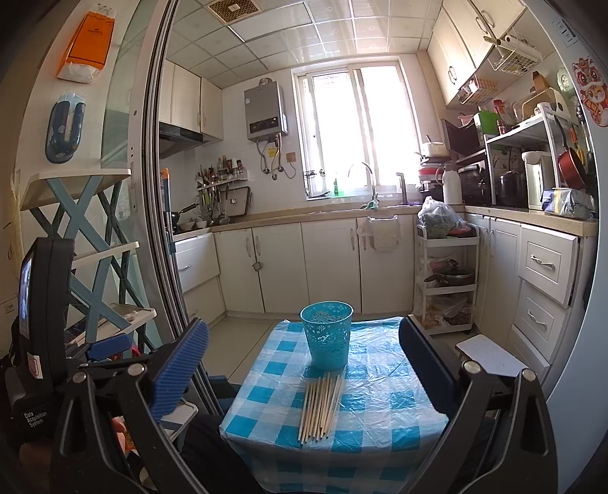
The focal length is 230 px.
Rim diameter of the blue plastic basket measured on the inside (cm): 12.1
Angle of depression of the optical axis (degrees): 9
